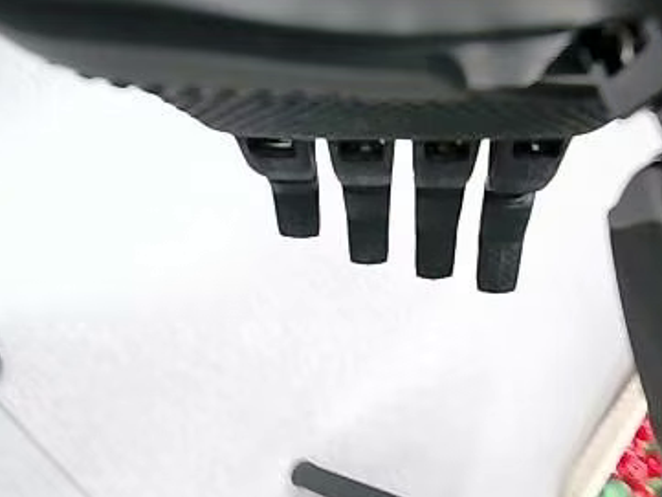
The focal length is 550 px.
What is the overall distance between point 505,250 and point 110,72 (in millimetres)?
107

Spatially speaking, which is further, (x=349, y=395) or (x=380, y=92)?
(x=349, y=395)

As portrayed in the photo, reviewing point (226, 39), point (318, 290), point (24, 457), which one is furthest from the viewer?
point (318, 290)

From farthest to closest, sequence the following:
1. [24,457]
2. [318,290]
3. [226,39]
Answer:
[318,290] > [24,457] > [226,39]

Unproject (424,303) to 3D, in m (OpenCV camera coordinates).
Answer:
(0.137, 0.079, 0.788)

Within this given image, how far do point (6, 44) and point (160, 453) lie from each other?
406 mm

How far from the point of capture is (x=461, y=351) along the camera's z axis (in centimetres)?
81.4

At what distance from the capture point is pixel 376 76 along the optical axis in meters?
0.066

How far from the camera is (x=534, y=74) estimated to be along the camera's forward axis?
66 millimetres

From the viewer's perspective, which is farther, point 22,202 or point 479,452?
point 479,452

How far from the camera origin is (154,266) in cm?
60.3

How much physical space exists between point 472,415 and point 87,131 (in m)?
0.620

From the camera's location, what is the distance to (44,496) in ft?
1.713

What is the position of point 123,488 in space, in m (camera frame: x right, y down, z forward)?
(-0.203, 0.238, 0.554)

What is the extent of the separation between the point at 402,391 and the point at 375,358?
6.7 cm

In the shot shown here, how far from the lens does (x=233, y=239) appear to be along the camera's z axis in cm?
65.2

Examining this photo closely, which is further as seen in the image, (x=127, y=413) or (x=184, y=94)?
(x=127, y=413)

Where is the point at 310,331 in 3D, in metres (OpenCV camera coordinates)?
(-0.023, 0.102, 0.685)

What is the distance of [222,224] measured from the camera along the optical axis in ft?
2.125

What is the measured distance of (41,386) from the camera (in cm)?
53.6

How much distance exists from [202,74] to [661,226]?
0.195 ft

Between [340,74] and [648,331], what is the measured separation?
0.059 meters

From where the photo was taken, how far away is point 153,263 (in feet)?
1.976
